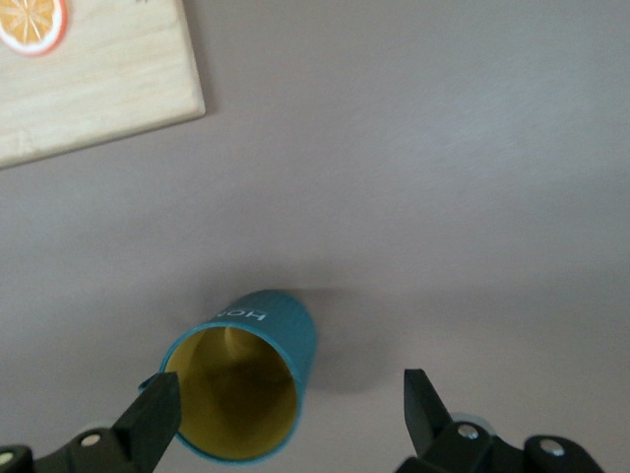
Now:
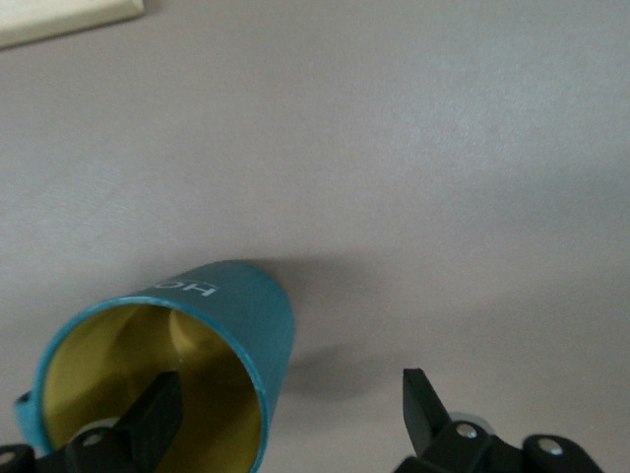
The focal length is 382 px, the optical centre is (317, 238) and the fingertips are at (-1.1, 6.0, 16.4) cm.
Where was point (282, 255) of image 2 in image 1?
[306, 285]
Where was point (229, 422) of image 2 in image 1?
[272, 406]
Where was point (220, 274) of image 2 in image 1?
[265, 303]
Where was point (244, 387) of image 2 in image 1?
[283, 382]
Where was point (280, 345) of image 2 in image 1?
[308, 350]
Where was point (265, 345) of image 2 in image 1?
[299, 351]
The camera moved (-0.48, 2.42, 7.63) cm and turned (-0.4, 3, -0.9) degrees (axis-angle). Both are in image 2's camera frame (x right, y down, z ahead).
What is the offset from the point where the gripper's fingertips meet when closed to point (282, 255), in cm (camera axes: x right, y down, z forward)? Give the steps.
Match in image 1: (306, 285)
Lens distortion: small
Without the rotation = (306, 285) rotated by (0.4, -3, 0.9) degrees = (285, 282)
Disparity in y = 282 - 255 = 27 px
Pixels from centre = 282 - 238 = 44 px
Depth = (focal length × move down - pixels from centre × move ahead) / disparity = (382 × 2.42 - 44 × 7.63) / 27 = (924.44 - 335.72) / 27 = 588.72 / 27 = 21.8 cm
Right of the camera = (x - centre x) × depth / focal length = (282 - 317) × 21.8 / 382 = -2.0 cm
Down from the camera = (y - centre y) × depth / focal length = (255 - 238) × 21.8 / 382 = 1.0 cm
Offset = (right, down, depth) - fingertips = (-2.0, 1.0, 21.8) - (-1.1, 6.0, 16.4) = (-0.9, -5.0, 5.4) cm
Between the fingers? no
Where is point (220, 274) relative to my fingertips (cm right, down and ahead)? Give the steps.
Match in image 1: (265, 303)
Lens distortion: small
Without the rotation = (265, 303) rotated by (0.4, -3, 0.9) degrees = (244, 300)
Disparity in y = 300 - 274 = 26 px
Pixels from centre = 300 - 238 = 62 px
Depth = (focal length × move down - pixels from centre × move ahead) / disparity = (382 × 2.42 - 62 × 7.63) / 26 = (924.44 - 473.06) / 26 = 451.38 / 26 = 17.4 cm
Right of the camera = (x - centre x) × depth / focal length = (220 - 317) × 17.4 / 382 = -4.4 cm
Down from the camera = (y - centre y) × depth / focal length = (274 - 238) × 17.4 / 382 = 1.6 cm
Offset = (right, down, depth) - fingertips = (-4.4, 1.6, 17.4) - (-1.1, 6.0, 16.4) = (-3.3, -4.4, 1.0) cm
Between the fingers? no
